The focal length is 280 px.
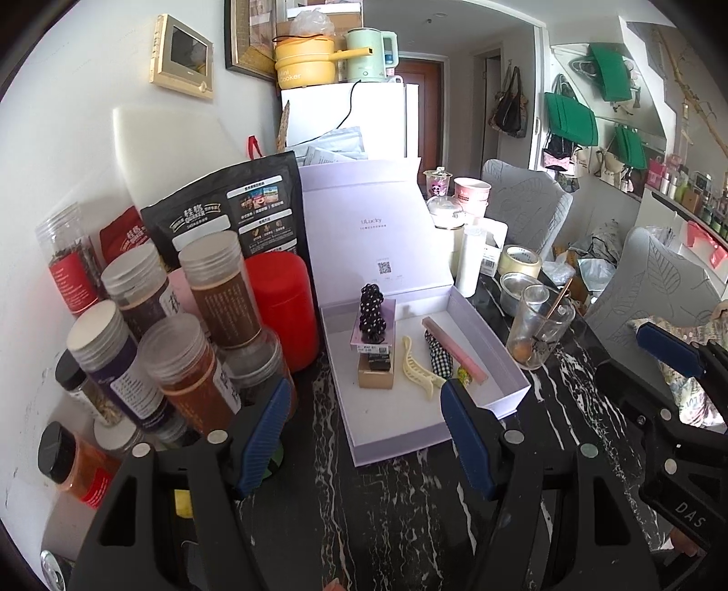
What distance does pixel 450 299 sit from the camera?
0.46 m

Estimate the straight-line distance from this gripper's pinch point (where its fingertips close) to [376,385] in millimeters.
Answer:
233

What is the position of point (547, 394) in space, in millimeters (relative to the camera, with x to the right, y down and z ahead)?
(271, 127, 331)

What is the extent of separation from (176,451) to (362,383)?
0.30m

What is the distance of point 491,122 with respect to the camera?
179.2cm

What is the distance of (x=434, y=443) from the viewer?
294 millimetres

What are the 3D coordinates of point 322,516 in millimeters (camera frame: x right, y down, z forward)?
(-42, 221, 233)

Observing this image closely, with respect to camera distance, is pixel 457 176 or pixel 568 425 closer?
pixel 568 425

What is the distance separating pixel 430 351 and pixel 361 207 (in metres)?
0.27

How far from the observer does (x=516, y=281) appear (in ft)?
1.59

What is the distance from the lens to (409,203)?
1.578 ft

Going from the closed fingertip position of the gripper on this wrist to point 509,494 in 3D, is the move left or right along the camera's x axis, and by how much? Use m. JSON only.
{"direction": "right", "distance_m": 0.036}

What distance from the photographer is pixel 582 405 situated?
0.999 ft

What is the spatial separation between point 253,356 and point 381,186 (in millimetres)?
382

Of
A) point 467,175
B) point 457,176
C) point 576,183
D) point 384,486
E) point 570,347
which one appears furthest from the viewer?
point 457,176

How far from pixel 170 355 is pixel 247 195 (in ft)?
0.89

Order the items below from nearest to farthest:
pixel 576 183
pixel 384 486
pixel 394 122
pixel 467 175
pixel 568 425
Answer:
pixel 384 486
pixel 568 425
pixel 394 122
pixel 576 183
pixel 467 175

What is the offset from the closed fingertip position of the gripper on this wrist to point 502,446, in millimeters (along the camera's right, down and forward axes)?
(43, 7, -61)

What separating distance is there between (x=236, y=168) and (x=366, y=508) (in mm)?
450

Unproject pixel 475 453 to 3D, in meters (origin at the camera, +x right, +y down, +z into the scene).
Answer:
(0.035, 0.045, 0.074)

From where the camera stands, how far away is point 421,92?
9.464 ft

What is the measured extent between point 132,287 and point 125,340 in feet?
0.14

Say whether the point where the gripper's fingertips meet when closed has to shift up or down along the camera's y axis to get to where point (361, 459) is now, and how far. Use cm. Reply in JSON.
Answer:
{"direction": "down", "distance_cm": 13.2}

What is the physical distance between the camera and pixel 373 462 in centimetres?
28.2

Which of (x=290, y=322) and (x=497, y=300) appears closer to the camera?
(x=290, y=322)

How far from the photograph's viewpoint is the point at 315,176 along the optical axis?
44.4cm

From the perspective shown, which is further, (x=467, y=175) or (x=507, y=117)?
(x=467, y=175)
